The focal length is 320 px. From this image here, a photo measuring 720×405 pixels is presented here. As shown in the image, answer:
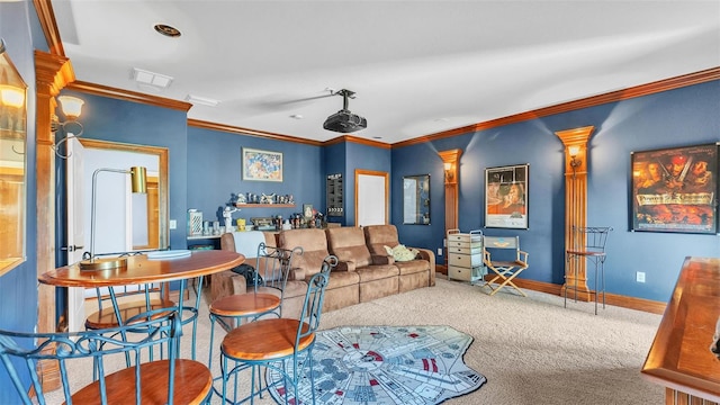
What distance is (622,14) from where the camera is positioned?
2.31 m

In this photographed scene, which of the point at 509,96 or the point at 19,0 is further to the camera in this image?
the point at 509,96

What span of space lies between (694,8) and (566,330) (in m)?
2.83

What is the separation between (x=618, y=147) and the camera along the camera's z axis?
12.9ft

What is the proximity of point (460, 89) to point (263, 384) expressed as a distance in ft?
11.7

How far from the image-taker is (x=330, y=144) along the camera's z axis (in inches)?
264

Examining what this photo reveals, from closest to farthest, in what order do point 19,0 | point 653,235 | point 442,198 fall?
point 19,0 < point 653,235 < point 442,198

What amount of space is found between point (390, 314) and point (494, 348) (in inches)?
48.2

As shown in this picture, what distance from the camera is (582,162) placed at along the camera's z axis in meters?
4.18

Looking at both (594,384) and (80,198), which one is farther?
(80,198)

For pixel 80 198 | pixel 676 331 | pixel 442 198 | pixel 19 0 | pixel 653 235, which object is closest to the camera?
pixel 676 331

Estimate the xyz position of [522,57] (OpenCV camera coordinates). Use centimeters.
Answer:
(152, -135, 296)

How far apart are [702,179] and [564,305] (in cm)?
197

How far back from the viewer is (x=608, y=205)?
157 inches

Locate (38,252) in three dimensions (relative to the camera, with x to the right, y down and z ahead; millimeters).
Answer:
(-2274, 355, 2246)

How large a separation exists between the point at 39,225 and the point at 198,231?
2.92 meters

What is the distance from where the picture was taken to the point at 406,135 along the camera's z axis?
624 centimetres

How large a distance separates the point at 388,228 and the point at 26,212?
170 inches

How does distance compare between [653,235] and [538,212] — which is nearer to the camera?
[653,235]

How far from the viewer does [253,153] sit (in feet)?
19.3

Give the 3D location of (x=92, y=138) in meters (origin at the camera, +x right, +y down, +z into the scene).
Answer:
(-3.09, -0.73, 3.67)

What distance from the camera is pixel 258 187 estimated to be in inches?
235

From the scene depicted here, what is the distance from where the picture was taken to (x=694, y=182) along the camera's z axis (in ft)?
11.2
